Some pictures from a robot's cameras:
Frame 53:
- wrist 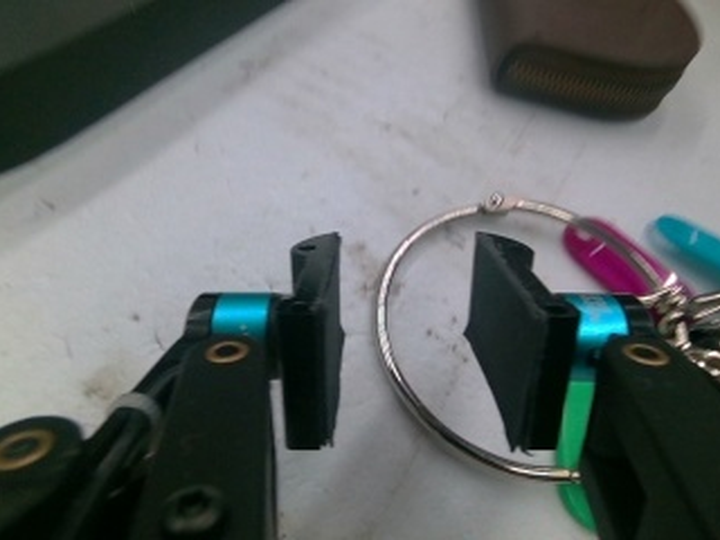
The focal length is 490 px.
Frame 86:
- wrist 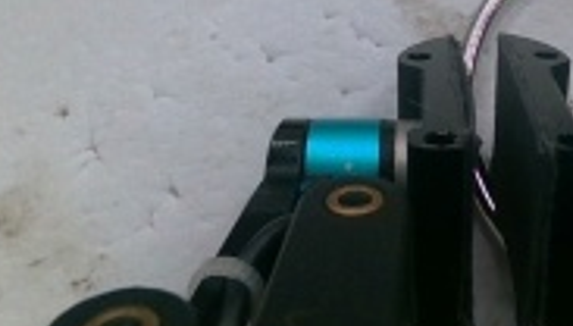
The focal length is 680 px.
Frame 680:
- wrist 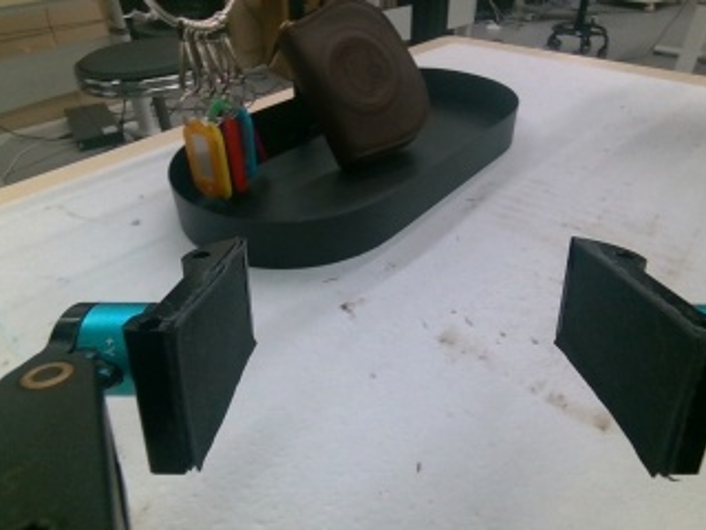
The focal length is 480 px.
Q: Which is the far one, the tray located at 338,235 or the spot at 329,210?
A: The spot at 329,210
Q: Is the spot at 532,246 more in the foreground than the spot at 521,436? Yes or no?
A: No
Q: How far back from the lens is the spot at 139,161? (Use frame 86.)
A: 4.7 in
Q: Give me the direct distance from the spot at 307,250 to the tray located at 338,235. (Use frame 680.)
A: 0.7 in
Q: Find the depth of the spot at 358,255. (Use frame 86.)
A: 2.5 in
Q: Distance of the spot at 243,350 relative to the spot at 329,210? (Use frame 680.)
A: 8.3 in
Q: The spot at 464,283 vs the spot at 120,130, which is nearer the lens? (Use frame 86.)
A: The spot at 464,283
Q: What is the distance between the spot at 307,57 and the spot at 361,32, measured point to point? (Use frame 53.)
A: 1.2 in
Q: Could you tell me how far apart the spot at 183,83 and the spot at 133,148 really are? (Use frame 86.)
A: 0.5 in
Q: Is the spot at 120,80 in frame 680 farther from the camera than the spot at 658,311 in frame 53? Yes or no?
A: Yes
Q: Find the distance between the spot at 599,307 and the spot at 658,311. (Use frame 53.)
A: 3.1 in
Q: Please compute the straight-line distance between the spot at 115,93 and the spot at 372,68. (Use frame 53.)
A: 3.8 in
